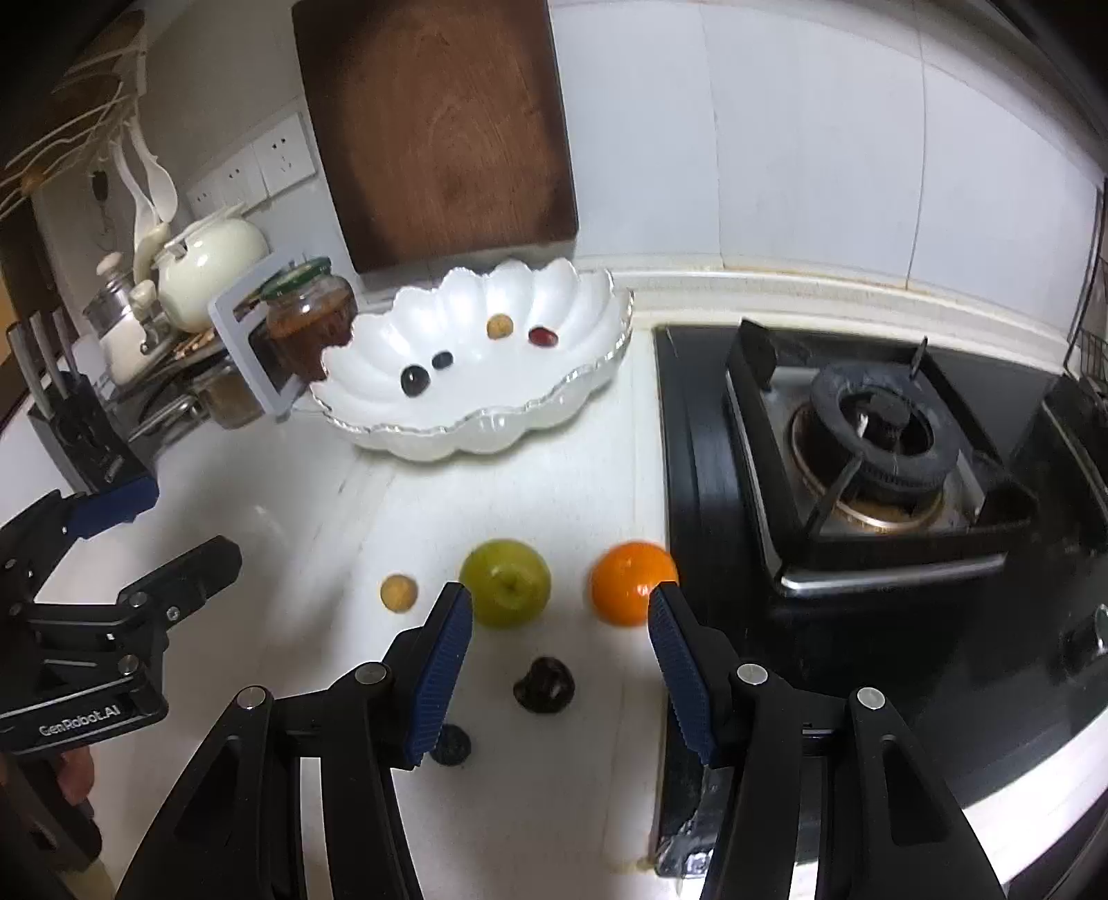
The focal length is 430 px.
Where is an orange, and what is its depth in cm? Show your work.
Location: (632, 583)
Opposite edges: (599, 619), (659, 544)
Span in the image = sqrt((659 - 599)^2 + (619 - 544)^2) = 96 px
Real span: about 4.8 cm
Distance = focal length * real span / span in the image = 430 * 4.8 / 96 = 21.5 cm
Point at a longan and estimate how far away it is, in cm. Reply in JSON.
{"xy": [398, 593], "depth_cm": 23.1}
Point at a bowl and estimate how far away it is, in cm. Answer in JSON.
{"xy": [484, 430], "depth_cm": 25.9}
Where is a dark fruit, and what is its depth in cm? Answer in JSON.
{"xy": [544, 685], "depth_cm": 18.1}
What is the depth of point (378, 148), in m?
0.314
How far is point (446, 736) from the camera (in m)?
0.174
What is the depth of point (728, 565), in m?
0.226
